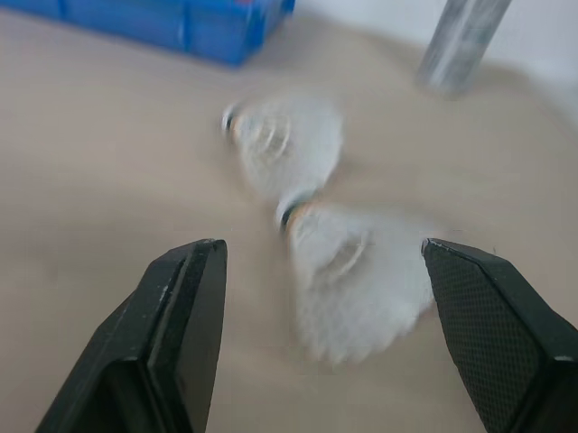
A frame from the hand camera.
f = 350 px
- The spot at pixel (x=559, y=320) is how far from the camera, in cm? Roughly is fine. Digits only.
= 6
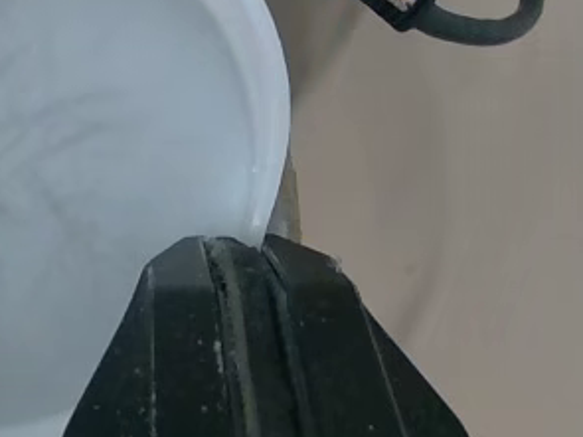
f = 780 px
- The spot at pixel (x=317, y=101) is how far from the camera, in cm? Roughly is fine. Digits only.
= 26
